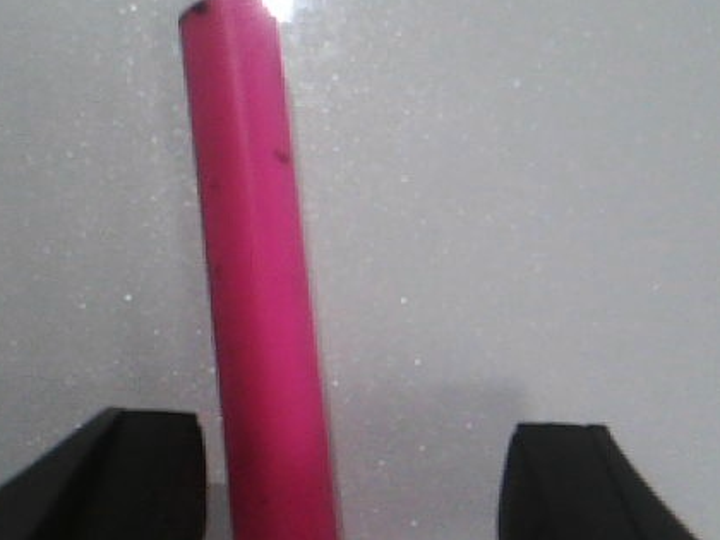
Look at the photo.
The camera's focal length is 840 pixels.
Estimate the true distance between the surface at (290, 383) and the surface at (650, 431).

5.7 cm

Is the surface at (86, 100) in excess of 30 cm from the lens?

no

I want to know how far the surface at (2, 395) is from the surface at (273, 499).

4.7 cm

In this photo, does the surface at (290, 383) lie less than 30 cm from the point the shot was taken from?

yes

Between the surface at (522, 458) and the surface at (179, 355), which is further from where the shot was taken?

the surface at (179, 355)

